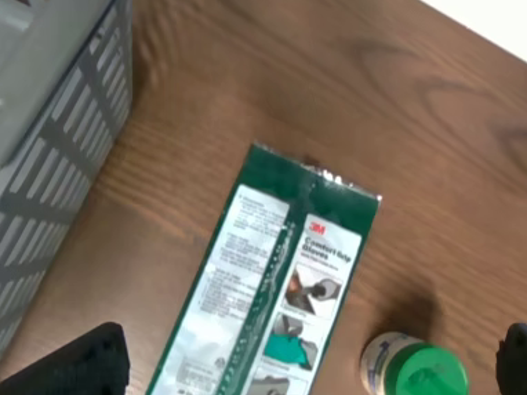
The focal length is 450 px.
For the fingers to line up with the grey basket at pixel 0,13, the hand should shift 10.3 inches left.
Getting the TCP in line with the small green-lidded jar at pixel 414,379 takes 3.2 inches right and 8.7 inches down.
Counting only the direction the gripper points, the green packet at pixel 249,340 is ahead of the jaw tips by 8.9 inches.
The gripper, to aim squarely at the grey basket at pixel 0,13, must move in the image up.
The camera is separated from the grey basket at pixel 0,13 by 14.7 inches.
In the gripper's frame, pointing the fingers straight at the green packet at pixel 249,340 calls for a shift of 2.2 inches left and 8.7 inches down.
